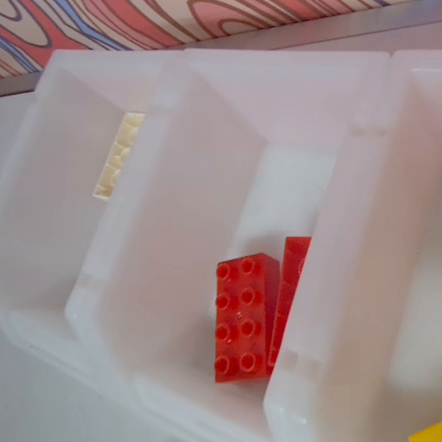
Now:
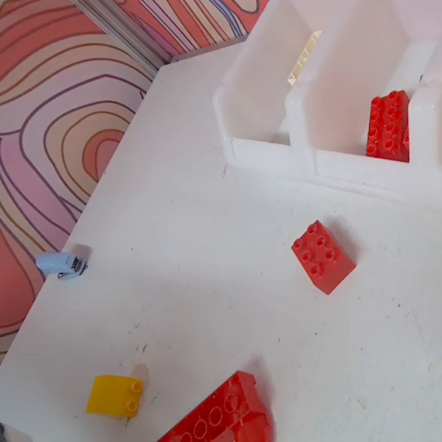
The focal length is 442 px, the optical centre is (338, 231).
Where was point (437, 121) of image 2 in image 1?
[313, 435]
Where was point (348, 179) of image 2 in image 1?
[189, 423]
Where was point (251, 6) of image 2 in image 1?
[39, 39]
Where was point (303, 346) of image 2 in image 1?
out of view
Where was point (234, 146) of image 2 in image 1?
[12, 322]
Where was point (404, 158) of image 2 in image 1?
[273, 377]
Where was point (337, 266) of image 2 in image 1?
out of view
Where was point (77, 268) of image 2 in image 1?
out of view
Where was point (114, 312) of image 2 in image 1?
out of view
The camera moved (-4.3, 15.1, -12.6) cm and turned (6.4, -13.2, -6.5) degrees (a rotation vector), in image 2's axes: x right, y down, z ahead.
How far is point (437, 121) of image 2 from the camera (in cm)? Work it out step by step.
Match in image 1: (313, 435)
Lens distortion: small, but non-square pixels can throw off triangulation
Depth ~ 27.6 cm
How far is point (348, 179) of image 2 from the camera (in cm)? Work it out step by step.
Match in image 1: (189, 423)
Lens distortion: small, but non-square pixels can throw off triangulation
Depth ~ 35.2 cm
